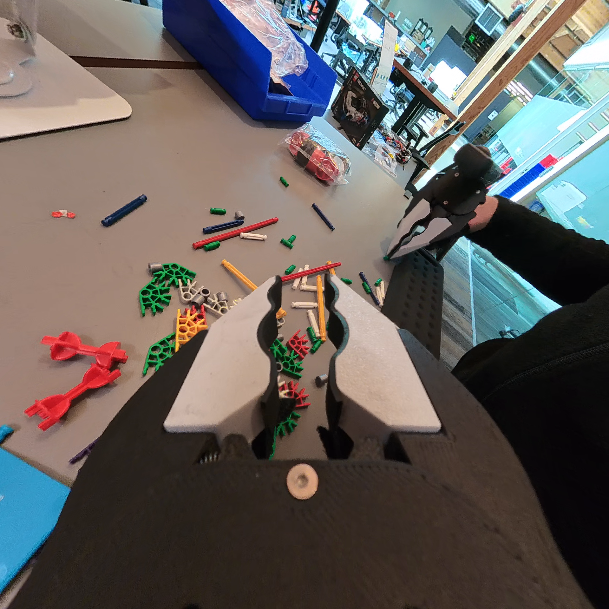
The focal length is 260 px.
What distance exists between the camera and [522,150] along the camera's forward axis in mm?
4514

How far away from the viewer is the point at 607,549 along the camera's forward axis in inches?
5.55

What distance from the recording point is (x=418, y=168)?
233.5 cm

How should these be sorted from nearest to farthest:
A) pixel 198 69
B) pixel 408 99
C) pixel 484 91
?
1. pixel 198 69
2. pixel 484 91
3. pixel 408 99

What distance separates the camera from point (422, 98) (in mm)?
2227

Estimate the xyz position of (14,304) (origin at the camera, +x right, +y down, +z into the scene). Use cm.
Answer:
(-19.5, 0.0, 17.1)

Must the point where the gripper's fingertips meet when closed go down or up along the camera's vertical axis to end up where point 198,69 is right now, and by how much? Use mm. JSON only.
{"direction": "up", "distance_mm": 414}

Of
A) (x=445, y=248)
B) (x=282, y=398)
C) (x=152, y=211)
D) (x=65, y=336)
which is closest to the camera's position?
(x=65, y=336)

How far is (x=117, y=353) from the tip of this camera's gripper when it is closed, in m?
0.135

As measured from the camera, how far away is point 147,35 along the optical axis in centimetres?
44.1

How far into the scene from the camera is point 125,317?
20.1 centimetres

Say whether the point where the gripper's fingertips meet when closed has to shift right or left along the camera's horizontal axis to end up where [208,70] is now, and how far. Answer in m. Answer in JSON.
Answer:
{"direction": "left", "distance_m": 0.178}

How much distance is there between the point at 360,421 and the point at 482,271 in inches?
166.65

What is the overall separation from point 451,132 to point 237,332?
129.43 inches

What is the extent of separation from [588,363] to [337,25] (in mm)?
6922

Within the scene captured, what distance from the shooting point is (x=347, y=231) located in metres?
0.433

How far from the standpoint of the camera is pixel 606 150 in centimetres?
273.6

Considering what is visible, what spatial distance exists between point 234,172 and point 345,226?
7.65 inches

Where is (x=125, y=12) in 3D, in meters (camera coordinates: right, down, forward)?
(-0.312, -0.508, 0.444)

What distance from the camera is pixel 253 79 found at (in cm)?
42.8

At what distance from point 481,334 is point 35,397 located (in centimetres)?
315.3

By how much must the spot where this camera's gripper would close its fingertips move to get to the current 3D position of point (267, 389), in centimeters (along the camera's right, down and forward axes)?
(-1.0, 3.9, -8.0)

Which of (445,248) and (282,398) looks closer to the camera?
(282,398)

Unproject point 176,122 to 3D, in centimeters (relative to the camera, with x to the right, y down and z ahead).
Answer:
(-17.8, -25.3, 35.6)

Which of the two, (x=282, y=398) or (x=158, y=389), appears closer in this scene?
(x=158, y=389)

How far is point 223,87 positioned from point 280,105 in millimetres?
116
